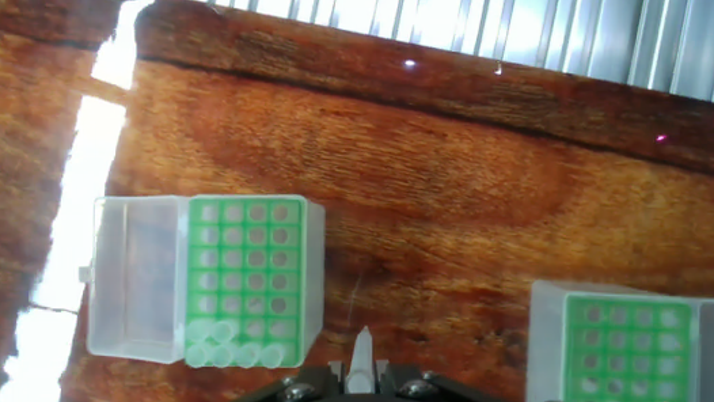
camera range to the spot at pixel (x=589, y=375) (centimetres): 44
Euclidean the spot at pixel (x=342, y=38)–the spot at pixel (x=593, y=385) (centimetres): 37
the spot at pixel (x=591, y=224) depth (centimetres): 57
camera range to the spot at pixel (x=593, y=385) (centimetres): 44
